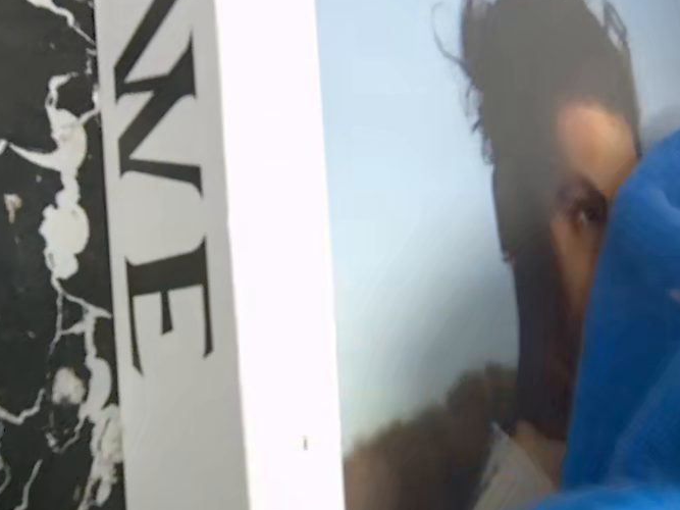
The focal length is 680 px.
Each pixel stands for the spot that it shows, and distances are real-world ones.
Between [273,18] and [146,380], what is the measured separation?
0.06 meters

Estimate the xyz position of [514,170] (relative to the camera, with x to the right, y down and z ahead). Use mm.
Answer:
(37, -17, 154)

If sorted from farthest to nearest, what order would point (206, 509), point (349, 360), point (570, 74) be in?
point (570, 74), point (349, 360), point (206, 509)

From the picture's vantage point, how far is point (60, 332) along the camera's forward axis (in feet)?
0.36

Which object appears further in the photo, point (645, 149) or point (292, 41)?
point (645, 149)

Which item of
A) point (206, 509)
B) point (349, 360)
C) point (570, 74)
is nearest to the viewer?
point (206, 509)

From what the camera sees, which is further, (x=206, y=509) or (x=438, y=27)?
(x=438, y=27)

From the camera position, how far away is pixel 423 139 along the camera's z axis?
5.36 inches

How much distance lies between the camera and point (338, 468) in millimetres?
116

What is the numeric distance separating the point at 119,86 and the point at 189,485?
63mm

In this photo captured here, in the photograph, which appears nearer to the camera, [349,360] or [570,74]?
[349,360]

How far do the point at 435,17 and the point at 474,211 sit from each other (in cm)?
3.7

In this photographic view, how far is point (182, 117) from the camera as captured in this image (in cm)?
10.9

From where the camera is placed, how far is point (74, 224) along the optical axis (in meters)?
0.11

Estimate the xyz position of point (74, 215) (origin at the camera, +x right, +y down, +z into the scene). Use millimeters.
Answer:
(-46, -6, 114)

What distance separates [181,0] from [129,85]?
0.051 feet

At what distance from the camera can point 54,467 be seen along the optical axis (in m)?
0.11

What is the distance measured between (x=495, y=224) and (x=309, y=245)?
48 millimetres

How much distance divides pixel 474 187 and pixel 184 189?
6.4 cm

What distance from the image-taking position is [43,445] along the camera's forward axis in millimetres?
107

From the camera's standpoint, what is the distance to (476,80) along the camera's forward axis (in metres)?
0.15

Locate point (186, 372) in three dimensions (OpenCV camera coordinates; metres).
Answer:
(-0.025, 0.018, 0.106)

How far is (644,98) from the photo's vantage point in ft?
0.62
